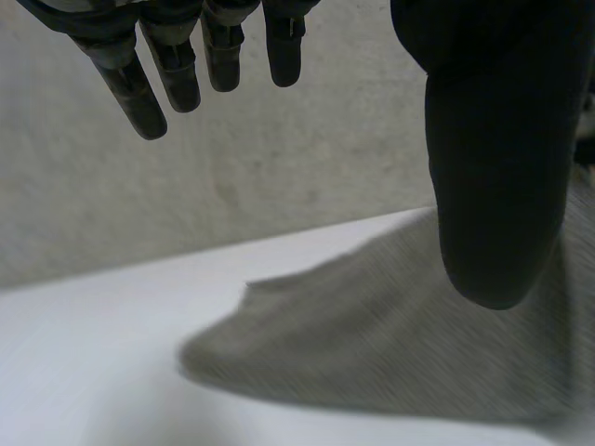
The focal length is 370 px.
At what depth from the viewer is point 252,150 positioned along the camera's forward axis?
70.2 cm

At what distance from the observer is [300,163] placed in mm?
751

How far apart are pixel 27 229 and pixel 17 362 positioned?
0.24 meters

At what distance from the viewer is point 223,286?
1.909 feet

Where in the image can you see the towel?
[390, 344]

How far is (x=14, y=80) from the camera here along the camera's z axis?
1.731 feet

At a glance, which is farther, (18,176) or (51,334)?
(18,176)

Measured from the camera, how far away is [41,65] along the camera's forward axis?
53.7 centimetres

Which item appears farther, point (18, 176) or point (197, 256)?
point (197, 256)

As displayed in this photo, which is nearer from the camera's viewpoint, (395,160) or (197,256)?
(197,256)

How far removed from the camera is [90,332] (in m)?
0.47

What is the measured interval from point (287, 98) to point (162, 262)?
15.36 inches

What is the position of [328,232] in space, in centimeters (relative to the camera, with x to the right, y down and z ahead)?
(6.4, 1.4, 77.2)

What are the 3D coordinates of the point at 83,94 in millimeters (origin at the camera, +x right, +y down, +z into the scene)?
(-337, -207, 566)

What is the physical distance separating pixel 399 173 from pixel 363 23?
13.03 inches

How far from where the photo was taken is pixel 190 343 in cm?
44.9

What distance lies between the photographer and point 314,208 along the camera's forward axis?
78.8 centimetres

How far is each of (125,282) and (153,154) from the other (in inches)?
8.75
